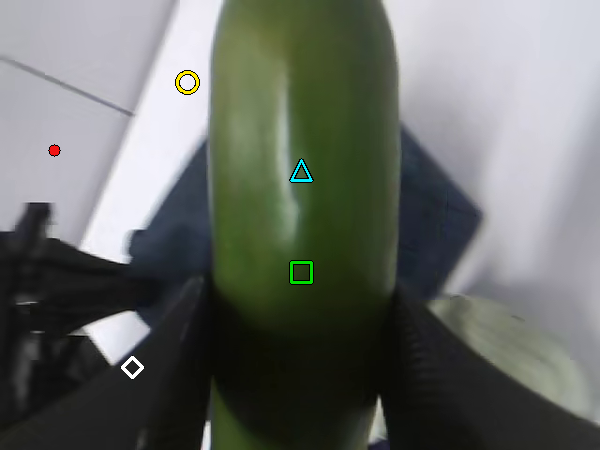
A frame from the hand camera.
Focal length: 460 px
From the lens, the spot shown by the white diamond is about 7.7 cm away.
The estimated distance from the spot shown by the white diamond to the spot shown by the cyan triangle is 4.4 cm.
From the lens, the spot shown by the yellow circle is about 65.4 cm away.
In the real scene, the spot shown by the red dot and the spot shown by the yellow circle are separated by 23.5 cm, point to point.
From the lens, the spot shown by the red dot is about 70.1 cm away.
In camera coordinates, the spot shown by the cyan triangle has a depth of 8.3 cm.
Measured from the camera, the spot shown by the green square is 8.6 cm away.
